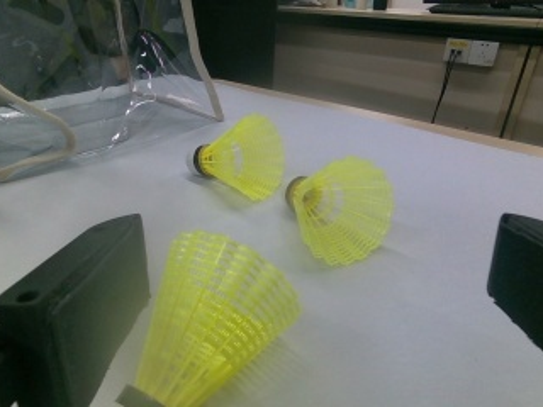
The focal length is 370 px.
distance from camera to the spot at [331, 126]?
A) 95.2 cm
B) 44.1 cm
=> B
How far does the camera sit from the spot at [143, 94]?
A) 39.4 cm
B) 58.7 cm
=> A
What is the Euclidean distance between the spot at [236, 219] and the spot at [85, 328]?
A) 20.0 cm
B) 12.5 cm
=> A
Work out how far the spot at [236, 219] is from the camera's viewpoint.
A) 12.8 cm
B) 26.7 cm
C) 2.9 cm
D) 6.1 cm
=> B
How far from the camera would you say the spot at [414, 117] is?
A) 147.2 cm
B) 46.4 cm
C) 68.2 cm
D) 100.2 cm
=> A
I want to know how far the spot at [467, 280] is from the camera.
A) 43.2 cm
B) 20.9 cm
C) 89.3 cm
=> B
